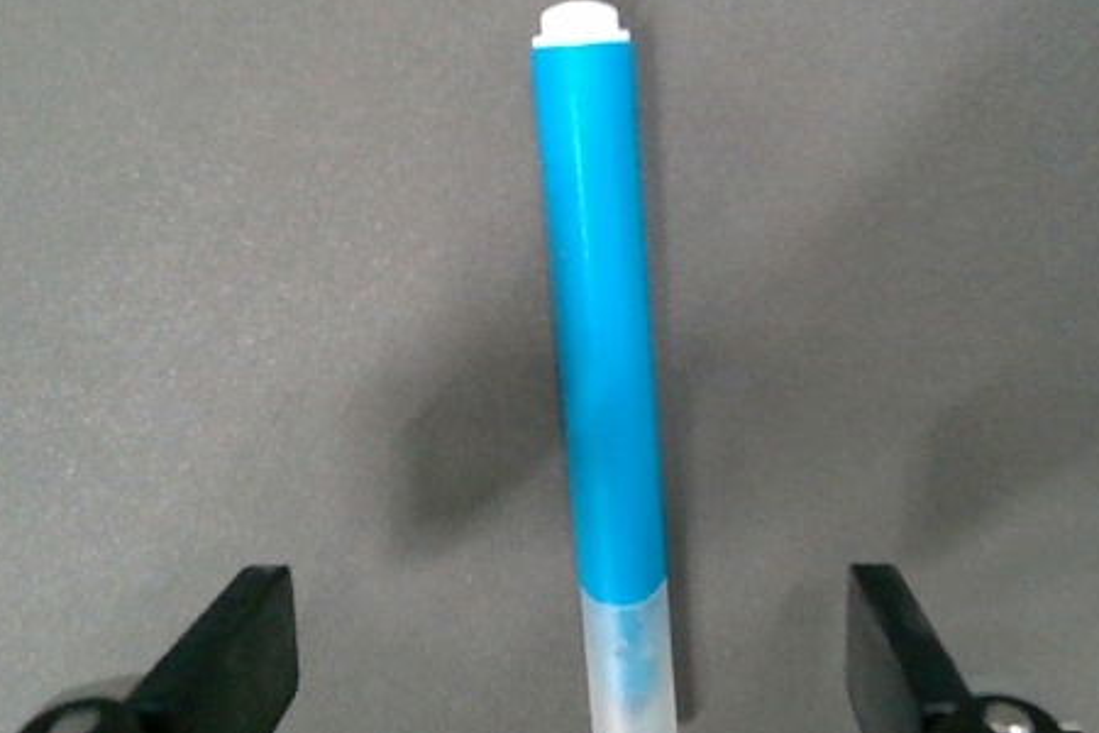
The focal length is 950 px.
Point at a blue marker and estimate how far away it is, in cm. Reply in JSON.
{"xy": [584, 54], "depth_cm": 13.9}
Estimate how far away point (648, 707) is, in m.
0.165
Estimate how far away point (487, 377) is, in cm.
16.3
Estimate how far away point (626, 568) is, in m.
0.158
